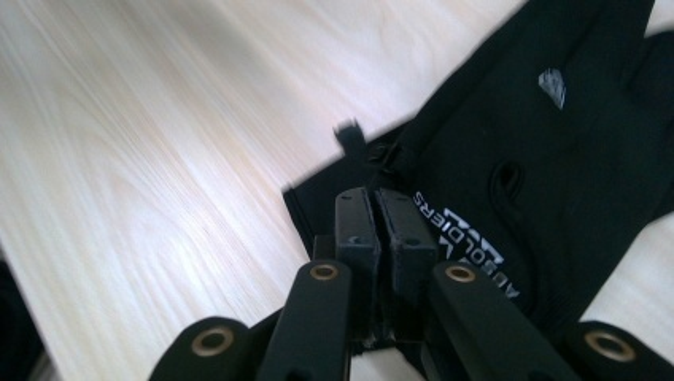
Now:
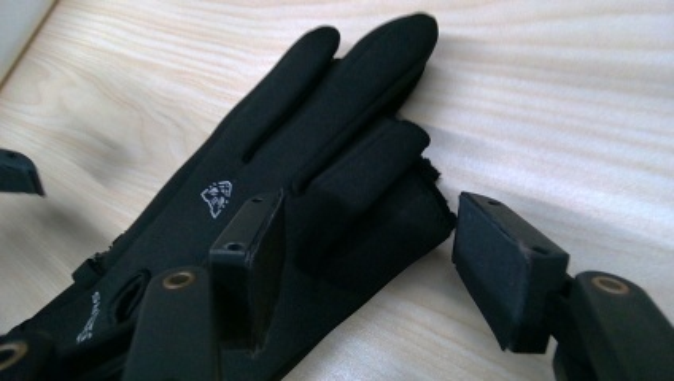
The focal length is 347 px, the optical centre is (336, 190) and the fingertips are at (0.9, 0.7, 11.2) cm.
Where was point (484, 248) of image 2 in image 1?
out of view
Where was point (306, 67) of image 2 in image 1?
[615, 52]
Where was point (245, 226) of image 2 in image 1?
out of view
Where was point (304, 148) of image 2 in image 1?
[611, 120]
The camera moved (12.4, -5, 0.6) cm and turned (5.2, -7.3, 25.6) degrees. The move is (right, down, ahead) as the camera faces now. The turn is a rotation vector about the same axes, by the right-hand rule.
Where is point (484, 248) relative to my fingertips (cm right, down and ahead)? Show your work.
Same point in image 1: out of view, so can't triangulate
Depth by eye ≈ 8.2 cm
Right of the camera = (x - centre x) * depth / focal length = (484 - 336) * 8.2 / 347 = 3.5 cm
Down from the camera = (y - centre y) * depth / focal length = (248 - 190) * 8.2 / 347 = 1.4 cm
From the fingertips = (right, down, depth) - fingertips = (3.5, 1.4, 8.2) - (0.9, 0.7, 11.2) = (2.6, 0.7, -3.0) cm
Between the fingers? maybe
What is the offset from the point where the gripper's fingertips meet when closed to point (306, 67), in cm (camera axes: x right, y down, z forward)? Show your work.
Same point in image 1: (615, 52)
Lens distortion: small
With the camera's turn undone = (615, 52) rotated by (-5.2, 7.3, -25.6) degrees = (589, -46)
Parallax in x = 589 - 306 = 283 px
Pixels from centre = 589 - 336 = 253 px
Depth = (focal length * move right - pixels from centre * move ahead) / parallax = (347 * 12.4 - 253 * 0.6) / 283 = (4302.8 - 151.8) / 283 = 4151 / 283 = 14.7 cm
Right of the camera = (x - centre x) * depth / focal length = (306 - 336) * 14.7 / 347 = -1.3 cm
Down from the camera = (y - centre y) * depth / focal length = (67 - 190) * 14.7 / 347 = -5.2 cm
From the fingertips = (right, down, depth) - fingertips = (-1.3, -5.2, 14.7) - (0.9, 0.7, 11.2) = (-2.2, -5.9, 3.5) cm
Between the fingers? no
